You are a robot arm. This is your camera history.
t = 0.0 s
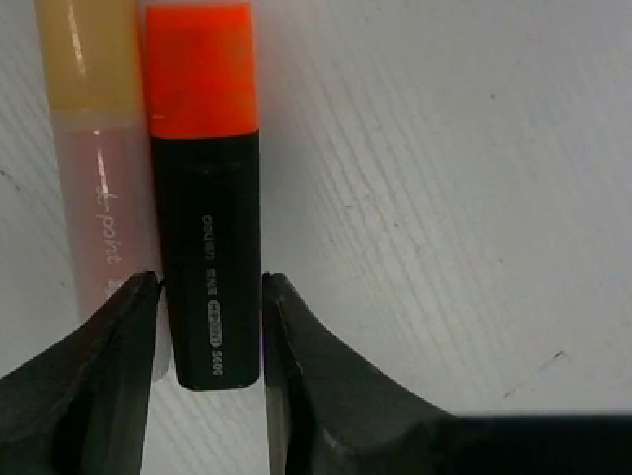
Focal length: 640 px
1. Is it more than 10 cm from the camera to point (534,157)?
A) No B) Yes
B)
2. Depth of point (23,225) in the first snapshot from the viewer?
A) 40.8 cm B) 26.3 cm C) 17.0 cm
C)
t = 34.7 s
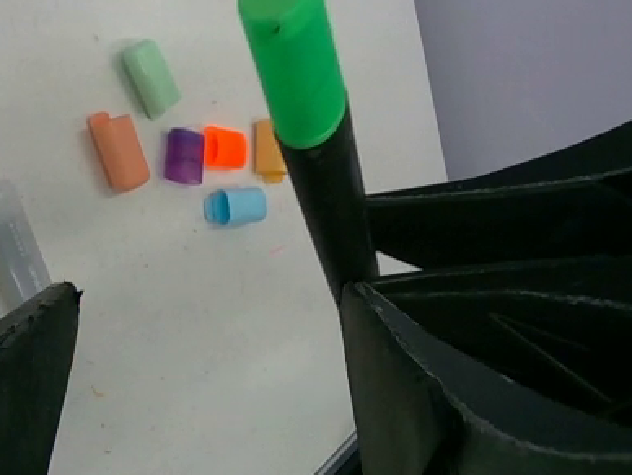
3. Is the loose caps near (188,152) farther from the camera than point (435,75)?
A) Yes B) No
B)
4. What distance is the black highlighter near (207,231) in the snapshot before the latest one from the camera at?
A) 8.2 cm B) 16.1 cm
B)
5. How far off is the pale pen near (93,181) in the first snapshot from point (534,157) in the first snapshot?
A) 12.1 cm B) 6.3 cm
A)
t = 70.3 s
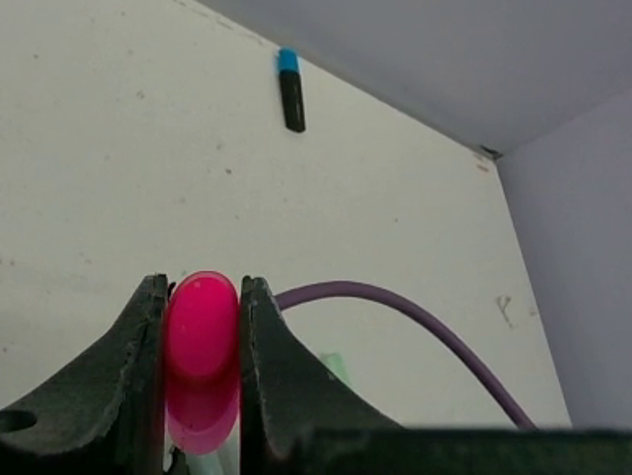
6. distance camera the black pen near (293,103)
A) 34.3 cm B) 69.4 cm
B)
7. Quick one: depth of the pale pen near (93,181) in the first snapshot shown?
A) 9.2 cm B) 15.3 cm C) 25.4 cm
B)
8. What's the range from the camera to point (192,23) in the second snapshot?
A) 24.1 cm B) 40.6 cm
B)
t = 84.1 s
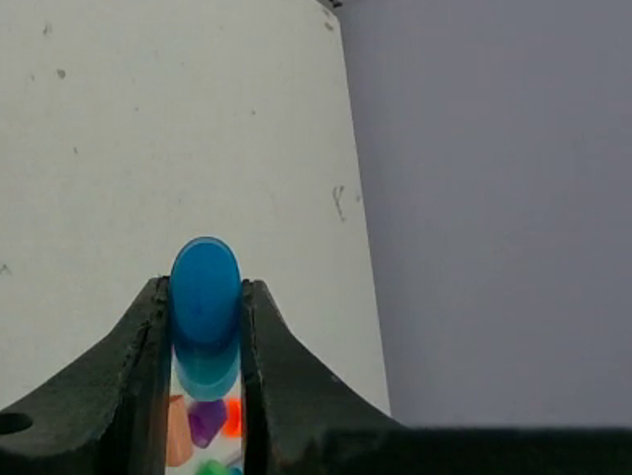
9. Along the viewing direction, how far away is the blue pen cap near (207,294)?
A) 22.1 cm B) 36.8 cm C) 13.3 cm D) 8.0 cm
C)
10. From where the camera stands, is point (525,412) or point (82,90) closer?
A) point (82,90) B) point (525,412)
A)
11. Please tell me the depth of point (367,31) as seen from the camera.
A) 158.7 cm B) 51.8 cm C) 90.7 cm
C)
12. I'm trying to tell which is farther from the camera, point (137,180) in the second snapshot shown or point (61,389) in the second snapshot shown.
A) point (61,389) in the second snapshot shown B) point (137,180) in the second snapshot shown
B)
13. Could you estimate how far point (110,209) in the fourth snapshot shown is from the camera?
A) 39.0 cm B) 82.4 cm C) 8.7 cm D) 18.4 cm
A)
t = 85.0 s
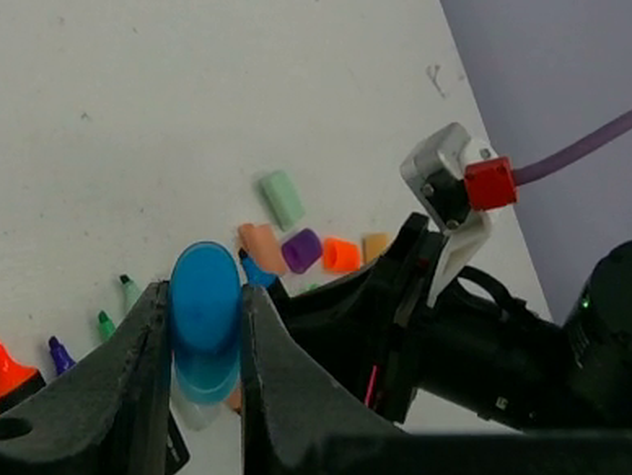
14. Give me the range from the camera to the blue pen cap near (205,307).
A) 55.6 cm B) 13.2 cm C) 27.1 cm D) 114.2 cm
B)
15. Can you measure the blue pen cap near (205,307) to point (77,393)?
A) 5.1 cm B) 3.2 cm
A)
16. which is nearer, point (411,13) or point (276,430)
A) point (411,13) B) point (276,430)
B)
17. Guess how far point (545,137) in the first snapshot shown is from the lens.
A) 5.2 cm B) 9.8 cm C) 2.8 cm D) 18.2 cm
D)
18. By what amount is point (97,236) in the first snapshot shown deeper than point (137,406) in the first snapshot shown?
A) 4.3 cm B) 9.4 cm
A)
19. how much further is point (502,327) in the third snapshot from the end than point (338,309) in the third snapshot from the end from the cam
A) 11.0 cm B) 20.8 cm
B)
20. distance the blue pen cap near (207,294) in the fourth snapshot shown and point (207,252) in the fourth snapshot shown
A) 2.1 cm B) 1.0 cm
B)
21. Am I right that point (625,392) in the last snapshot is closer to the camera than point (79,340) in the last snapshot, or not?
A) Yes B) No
A)
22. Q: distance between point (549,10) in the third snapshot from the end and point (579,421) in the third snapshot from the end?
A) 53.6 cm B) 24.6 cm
A)
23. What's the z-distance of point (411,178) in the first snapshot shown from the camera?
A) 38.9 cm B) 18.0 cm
B)
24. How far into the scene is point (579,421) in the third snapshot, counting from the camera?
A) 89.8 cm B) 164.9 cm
A)
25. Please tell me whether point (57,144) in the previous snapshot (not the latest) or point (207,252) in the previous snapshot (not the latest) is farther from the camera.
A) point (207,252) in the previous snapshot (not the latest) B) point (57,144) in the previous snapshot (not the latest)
B)
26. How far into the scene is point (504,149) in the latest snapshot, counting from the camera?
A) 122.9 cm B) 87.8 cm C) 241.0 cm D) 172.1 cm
B)
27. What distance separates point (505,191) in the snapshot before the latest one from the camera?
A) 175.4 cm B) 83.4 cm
B)
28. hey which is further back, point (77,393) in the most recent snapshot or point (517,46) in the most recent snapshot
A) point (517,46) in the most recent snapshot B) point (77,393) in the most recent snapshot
A)
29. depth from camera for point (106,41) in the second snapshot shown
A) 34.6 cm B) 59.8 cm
A)
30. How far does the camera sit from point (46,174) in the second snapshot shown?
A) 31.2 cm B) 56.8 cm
A)
